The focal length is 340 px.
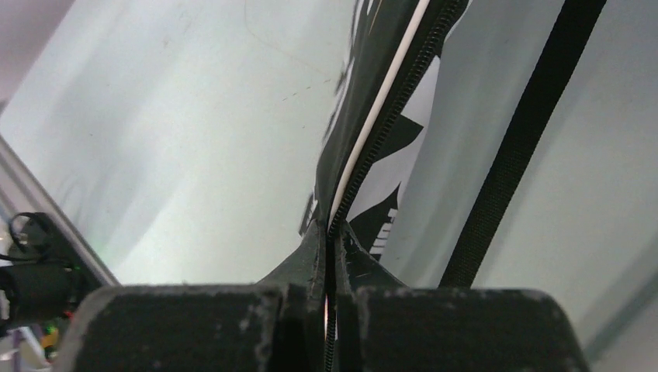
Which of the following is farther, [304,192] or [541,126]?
[304,192]

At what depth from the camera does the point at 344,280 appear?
0.265 ft

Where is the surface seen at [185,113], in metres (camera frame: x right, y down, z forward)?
(-0.159, -0.079, 0.361)

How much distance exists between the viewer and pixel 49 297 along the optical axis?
0.332 meters

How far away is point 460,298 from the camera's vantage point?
3.3 centimetres

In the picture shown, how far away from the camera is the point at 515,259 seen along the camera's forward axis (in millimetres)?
256

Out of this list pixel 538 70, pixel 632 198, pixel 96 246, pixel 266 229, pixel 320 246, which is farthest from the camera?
pixel 96 246

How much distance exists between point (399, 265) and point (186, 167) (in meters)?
0.238

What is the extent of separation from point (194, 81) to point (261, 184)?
0.470ft

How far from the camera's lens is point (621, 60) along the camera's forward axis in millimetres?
250

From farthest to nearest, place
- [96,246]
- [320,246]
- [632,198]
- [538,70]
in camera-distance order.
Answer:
[96,246]
[538,70]
[632,198]
[320,246]

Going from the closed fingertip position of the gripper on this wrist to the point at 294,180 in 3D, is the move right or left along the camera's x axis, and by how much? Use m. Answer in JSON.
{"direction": "left", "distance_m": 0.034}

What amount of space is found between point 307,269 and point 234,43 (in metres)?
0.330

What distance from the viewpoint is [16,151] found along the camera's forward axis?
43.1cm

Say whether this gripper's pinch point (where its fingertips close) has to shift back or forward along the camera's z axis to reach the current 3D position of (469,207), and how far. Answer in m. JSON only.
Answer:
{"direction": "forward", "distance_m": 0.120}

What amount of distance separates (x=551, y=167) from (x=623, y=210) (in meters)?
0.056

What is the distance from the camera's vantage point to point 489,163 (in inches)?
10.54

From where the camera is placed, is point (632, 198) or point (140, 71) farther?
point (140, 71)

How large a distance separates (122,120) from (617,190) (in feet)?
1.581

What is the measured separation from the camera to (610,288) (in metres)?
0.237

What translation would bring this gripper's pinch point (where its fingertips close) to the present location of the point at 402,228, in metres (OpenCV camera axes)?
(0.060, 0.017, 0.131)

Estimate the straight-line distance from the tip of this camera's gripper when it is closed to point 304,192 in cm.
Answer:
16.3

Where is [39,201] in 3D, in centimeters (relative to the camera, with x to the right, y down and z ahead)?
(-36.2, 1.9, 40.8)

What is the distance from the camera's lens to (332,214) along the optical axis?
121mm

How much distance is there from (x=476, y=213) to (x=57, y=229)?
1.500ft

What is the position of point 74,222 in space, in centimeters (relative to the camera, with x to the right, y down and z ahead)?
(-30.3, 4.3, 38.9)

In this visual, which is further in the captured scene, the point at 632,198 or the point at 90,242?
the point at 90,242
